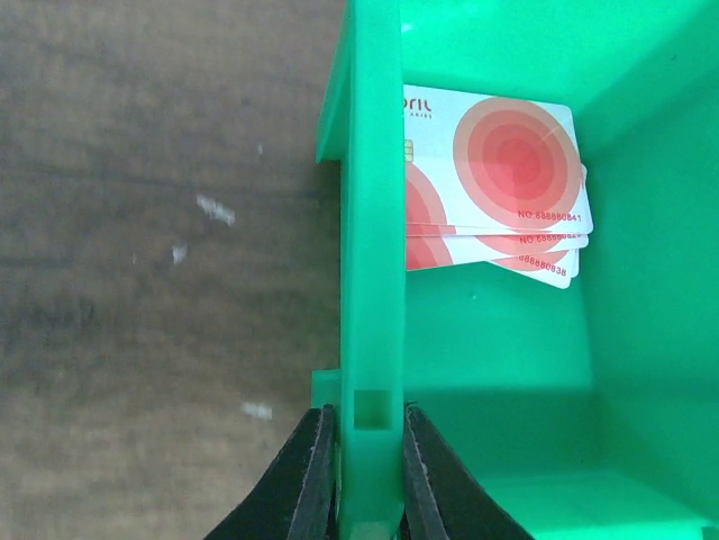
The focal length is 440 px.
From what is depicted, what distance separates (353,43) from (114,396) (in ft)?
0.406

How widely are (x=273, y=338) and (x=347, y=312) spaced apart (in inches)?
3.08

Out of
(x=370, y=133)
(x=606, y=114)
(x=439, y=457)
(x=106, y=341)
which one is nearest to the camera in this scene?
(x=439, y=457)

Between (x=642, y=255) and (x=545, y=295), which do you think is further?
(x=545, y=295)

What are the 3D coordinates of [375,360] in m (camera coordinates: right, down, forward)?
(0.002, 0.015, 0.077)

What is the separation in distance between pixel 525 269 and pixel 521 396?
49 millimetres

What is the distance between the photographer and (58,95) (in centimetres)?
15.3

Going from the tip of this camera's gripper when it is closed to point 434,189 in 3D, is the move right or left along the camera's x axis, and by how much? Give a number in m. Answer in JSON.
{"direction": "right", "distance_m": 0.024}

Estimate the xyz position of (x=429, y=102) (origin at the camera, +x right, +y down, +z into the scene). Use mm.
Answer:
(23, -61, 157)

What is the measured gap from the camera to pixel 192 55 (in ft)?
0.550

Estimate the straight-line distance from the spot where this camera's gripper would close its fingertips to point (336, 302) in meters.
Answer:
0.069

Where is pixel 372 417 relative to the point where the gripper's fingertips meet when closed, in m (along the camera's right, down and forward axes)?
(0.001, -0.010, -0.020)

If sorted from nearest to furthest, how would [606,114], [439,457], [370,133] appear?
[439,457] < [370,133] < [606,114]

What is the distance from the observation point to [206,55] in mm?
169

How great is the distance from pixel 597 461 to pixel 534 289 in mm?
70

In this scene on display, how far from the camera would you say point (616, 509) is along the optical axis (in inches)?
5.46

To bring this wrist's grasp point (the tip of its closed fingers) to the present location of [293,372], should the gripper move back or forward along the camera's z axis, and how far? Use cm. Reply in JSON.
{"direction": "forward", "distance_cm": 5.5}

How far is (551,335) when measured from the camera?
6.88 inches

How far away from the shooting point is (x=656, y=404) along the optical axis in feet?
0.492

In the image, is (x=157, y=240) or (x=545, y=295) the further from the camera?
(x=545, y=295)

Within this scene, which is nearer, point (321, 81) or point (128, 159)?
point (128, 159)

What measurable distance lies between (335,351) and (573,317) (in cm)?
9.9

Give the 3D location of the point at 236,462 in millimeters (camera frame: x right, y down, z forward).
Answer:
(-41, 60, 140)

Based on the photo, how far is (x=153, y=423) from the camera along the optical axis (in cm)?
13.7

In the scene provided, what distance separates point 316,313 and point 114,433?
2.88 inches

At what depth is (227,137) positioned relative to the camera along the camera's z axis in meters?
0.163

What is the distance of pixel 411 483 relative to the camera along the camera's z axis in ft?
0.204
